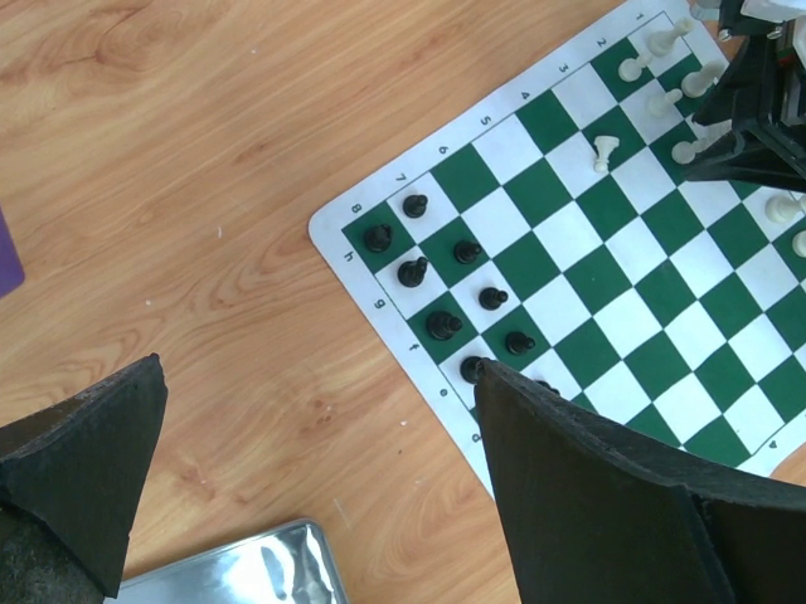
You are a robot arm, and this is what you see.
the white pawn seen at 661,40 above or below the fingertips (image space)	above
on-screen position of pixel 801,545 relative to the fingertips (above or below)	below
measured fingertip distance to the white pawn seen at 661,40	40.3 cm
